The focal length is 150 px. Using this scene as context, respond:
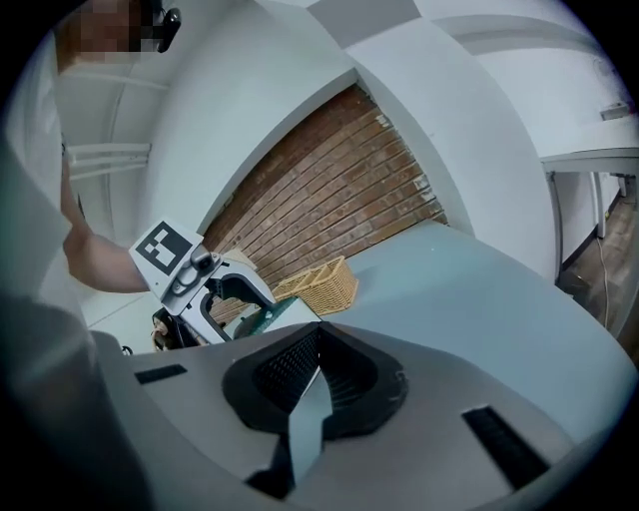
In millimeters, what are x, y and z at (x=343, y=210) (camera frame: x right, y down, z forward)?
(106, -197, 677)

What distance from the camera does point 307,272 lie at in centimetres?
49.6

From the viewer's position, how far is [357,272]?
19.80 inches

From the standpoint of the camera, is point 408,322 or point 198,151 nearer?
point 408,322

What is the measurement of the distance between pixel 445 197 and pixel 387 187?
0.770 ft

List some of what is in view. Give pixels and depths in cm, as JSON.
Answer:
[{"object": "container", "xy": [319, 284], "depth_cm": 33.6}]

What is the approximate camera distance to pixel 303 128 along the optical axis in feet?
1.98

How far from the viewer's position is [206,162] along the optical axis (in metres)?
0.70

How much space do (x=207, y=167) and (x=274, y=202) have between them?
1.601 ft

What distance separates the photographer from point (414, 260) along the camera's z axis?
1.140 ft

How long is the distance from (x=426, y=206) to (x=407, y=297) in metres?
0.50

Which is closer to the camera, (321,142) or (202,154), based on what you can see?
(321,142)

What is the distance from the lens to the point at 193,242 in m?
0.16

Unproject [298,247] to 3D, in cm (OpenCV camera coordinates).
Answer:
(-12.6, -3.2, 82.2)

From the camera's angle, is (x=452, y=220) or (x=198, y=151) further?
(x=198, y=151)

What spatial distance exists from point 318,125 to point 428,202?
0.60 m

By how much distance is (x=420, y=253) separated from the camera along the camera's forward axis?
1.180ft

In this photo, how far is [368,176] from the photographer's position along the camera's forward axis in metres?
0.59
